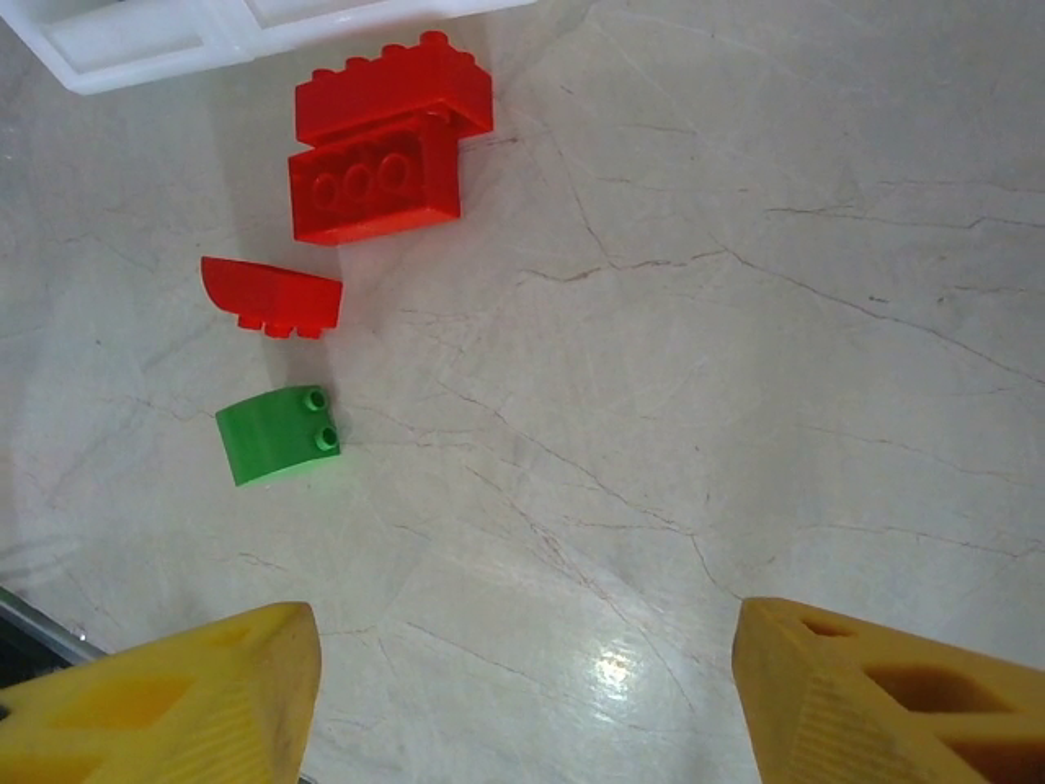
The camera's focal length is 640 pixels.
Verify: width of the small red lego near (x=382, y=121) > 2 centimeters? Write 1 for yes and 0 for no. 1
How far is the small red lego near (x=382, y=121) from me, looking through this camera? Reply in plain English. Roughly 21.1 centimeters.
